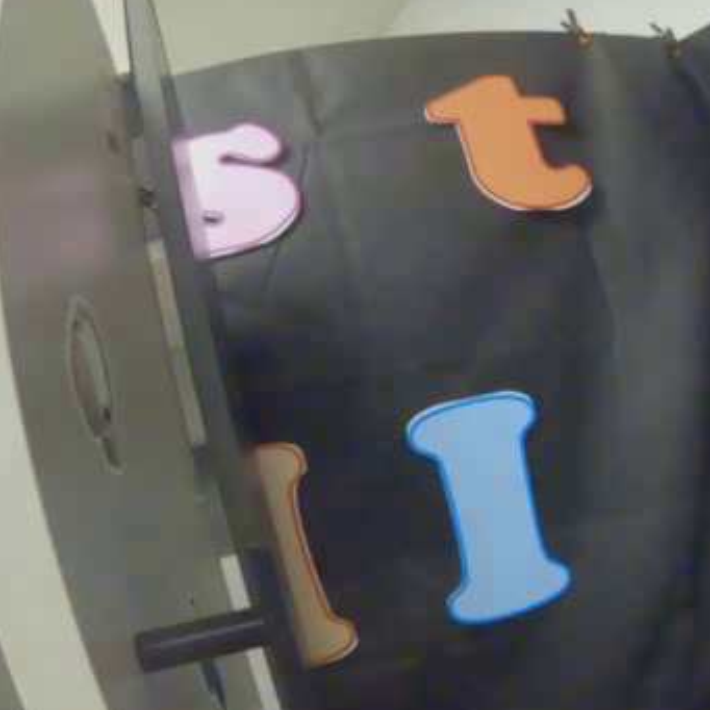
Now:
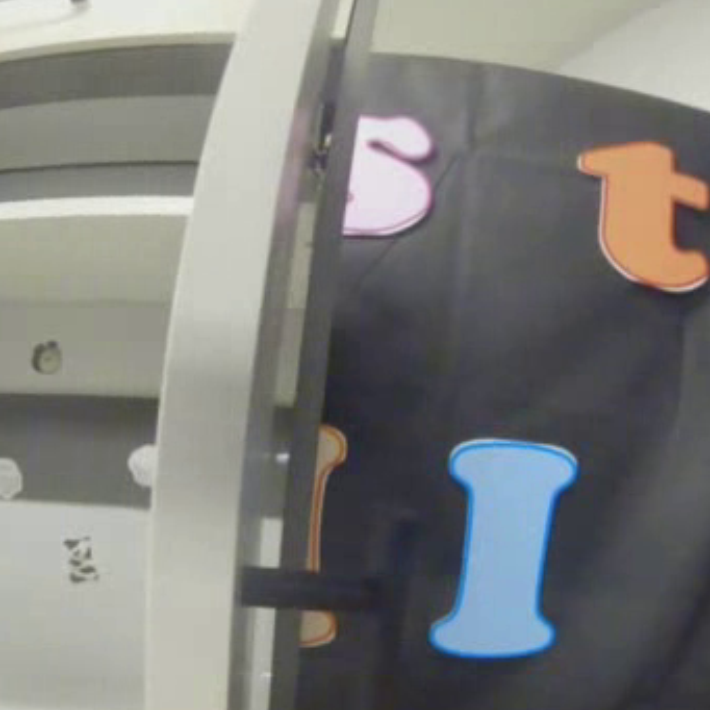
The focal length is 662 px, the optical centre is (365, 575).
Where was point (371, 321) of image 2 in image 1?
[284, 329]
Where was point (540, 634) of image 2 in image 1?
[557, 576]
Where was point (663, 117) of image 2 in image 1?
[490, 49]
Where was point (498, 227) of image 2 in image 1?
[373, 201]
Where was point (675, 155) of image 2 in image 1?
[515, 81]
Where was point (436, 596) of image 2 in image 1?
[433, 573]
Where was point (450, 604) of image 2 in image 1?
[458, 575]
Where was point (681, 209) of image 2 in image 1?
[541, 130]
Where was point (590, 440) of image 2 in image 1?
[538, 374]
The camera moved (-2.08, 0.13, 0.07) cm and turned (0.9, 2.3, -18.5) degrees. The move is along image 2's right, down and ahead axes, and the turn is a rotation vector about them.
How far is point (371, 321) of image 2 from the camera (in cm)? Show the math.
Match in image 1: (284, 329)
Lens distortion: too large to triangulate
Estimated depth ≈ 66.6 cm
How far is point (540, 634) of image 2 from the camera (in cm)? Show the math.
Match in image 1: (557, 576)
Lens distortion: too large to triangulate
Estimated depth ≈ 72.0 cm
